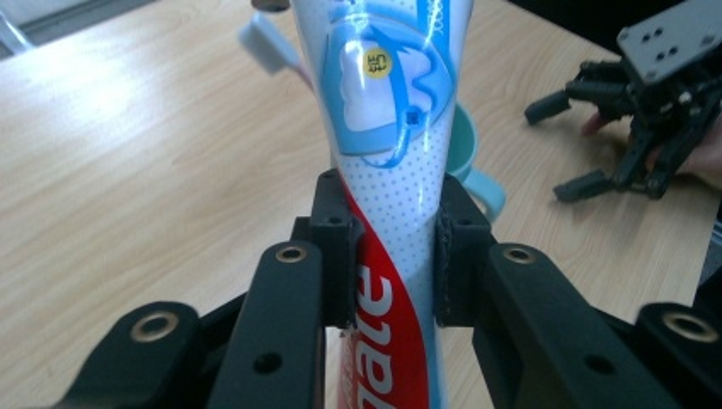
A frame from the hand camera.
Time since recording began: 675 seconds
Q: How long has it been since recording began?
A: 675 seconds
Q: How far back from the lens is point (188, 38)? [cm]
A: About 39.4 cm
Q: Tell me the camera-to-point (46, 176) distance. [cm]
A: About 28.6 cm
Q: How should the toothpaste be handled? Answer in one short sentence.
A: Hold it gently so that the soft tube isn't squeezed too hard.
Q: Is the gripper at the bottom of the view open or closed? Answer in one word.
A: Closed
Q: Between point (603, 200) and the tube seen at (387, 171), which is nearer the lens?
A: The tube seen at (387, 171)
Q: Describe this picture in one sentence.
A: A black gripper holds a red, white and blue Colgate toothpaste tube above a light wooden table, with a teal mug, a toothbrush and a black robotic hand behind it.
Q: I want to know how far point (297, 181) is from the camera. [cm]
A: About 31.0 cm
